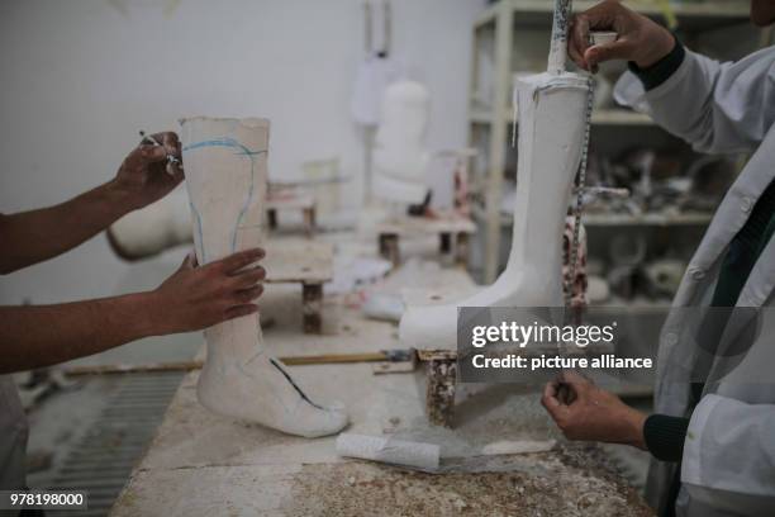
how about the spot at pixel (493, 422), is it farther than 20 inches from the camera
yes

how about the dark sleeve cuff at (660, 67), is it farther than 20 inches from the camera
yes

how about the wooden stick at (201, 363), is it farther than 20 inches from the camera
yes

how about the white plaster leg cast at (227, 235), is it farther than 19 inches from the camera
yes

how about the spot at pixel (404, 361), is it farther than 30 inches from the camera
yes

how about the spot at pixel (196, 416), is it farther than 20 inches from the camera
yes

